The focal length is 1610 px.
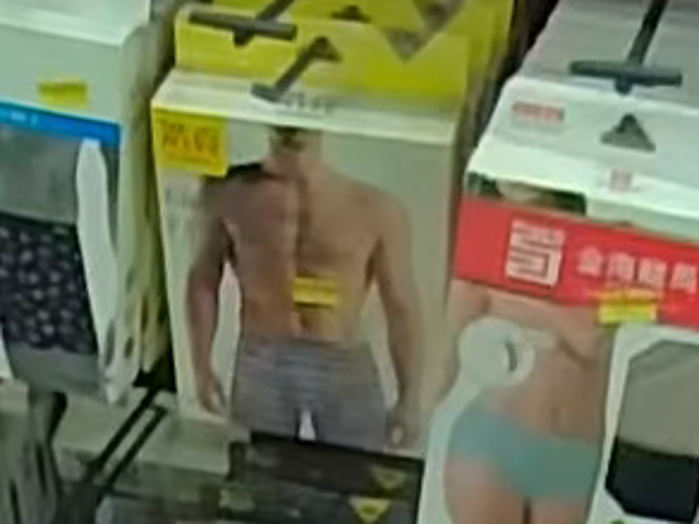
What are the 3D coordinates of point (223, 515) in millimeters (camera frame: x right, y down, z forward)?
(-79, 159, 1002)

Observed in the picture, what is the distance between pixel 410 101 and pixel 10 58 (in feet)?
0.572

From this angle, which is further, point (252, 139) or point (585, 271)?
point (252, 139)

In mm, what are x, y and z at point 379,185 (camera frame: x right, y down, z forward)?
(13, -32, 688)

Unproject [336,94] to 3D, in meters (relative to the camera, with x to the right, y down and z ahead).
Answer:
(-0.006, -0.071, 0.687)

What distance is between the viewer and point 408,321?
731 millimetres

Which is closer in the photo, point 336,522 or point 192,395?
point 192,395

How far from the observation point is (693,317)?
24.23 inches

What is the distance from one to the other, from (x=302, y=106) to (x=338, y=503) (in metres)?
0.366

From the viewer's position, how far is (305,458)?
104.6cm

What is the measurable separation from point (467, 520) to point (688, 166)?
179mm

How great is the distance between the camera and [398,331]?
29.01 inches

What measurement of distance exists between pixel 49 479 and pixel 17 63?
48.8 centimetres

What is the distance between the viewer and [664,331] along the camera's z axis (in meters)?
0.621

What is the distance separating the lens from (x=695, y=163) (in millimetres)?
617

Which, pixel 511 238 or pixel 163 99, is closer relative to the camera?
pixel 511 238

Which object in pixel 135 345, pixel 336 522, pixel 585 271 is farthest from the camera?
pixel 336 522

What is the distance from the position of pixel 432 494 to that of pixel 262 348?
124 millimetres

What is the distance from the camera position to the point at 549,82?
25.02 inches

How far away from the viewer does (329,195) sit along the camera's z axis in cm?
69.9

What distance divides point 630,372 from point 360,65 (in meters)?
0.172

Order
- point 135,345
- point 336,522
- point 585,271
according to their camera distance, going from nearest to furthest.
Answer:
point 585,271 < point 135,345 < point 336,522

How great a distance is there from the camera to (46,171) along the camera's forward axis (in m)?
0.715
